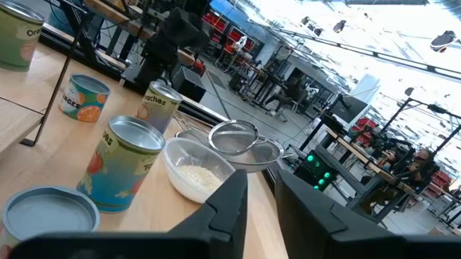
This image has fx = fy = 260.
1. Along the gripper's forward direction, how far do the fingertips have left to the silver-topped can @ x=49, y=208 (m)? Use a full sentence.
For the fingertips to be even with the silver-topped can @ x=49, y=208, the arm must advance 0.075 meters.
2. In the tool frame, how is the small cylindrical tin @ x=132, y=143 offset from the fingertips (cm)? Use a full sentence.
Using the gripper's own axes, the move from the fingertips to the small cylindrical tin @ x=132, y=143 is 11.6 centimeters left, 3.7 centimeters down and 15.1 centimeters forward.
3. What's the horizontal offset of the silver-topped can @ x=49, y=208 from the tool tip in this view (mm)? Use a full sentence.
With respect to the gripper tips, the lateral displacement of the silver-topped can @ x=49, y=208 is 158 millimeters left.
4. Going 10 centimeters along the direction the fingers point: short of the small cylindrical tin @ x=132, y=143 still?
Yep
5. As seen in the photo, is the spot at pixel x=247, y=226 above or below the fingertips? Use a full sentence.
In the photo, the spot at pixel x=247, y=226 is below the fingertips.
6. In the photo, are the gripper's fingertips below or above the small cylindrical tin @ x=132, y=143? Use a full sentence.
In the photo, the gripper's fingertips are below the small cylindrical tin @ x=132, y=143.
